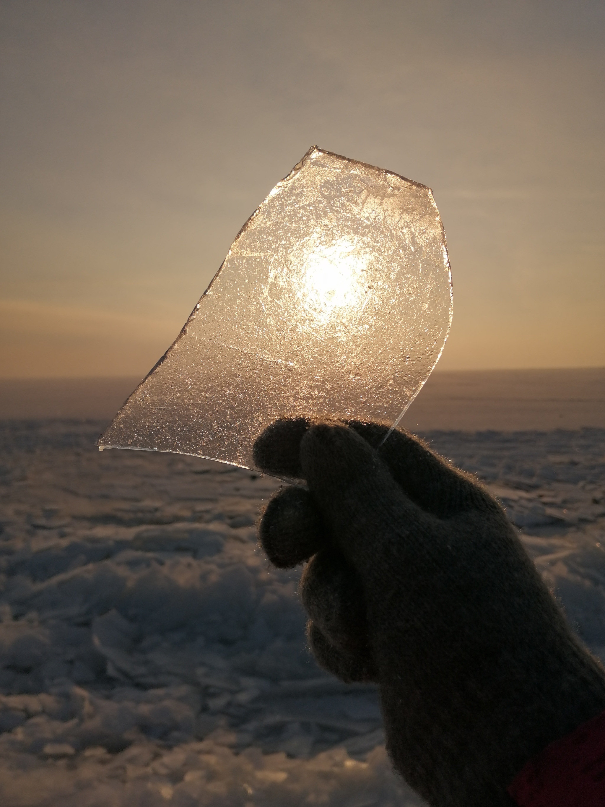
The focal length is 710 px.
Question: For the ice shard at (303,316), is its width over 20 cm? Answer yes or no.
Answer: No.

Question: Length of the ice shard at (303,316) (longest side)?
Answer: 16.5 cm.

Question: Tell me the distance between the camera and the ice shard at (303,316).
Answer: 28.2 cm.

